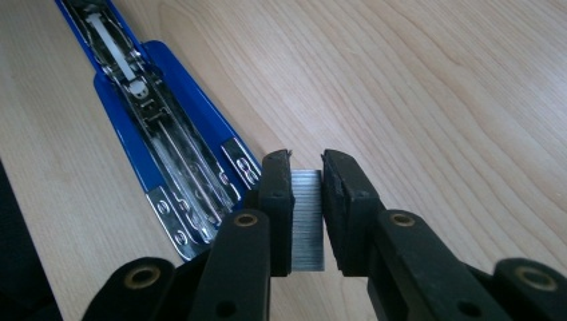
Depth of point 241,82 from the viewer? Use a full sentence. The camera sees point 241,82 at a depth of 0.175 m.
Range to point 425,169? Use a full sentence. Point 425,169 is at a depth of 0.157 m.
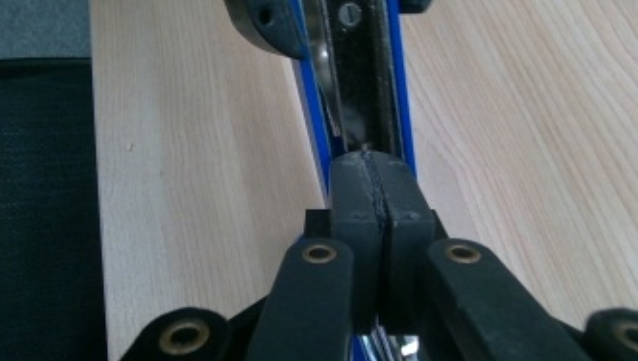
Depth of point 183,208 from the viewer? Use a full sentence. The camera sees point 183,208 at a depth of 0.160 m.
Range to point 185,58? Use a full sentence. Point 185,58 is at a depth of 0.184 m.
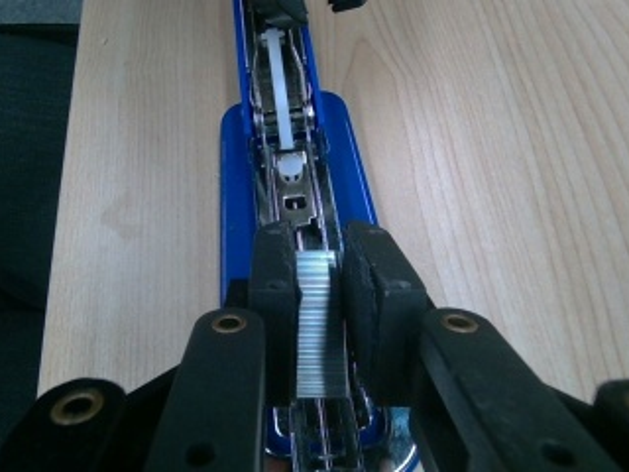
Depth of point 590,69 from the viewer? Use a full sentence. The camera sees point 590,69 at a depth of 0.176 m.
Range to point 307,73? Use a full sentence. Point 307,73 is at a depth of 0.139 m.
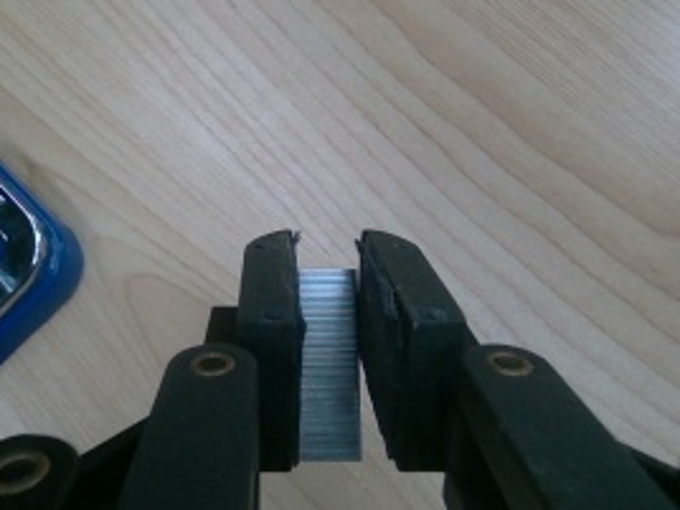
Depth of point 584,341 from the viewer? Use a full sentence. The camera sees point 584,341 at a depth of 0.156 m.
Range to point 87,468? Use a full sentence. Point 87,468 is at a depth of 0.059 m.
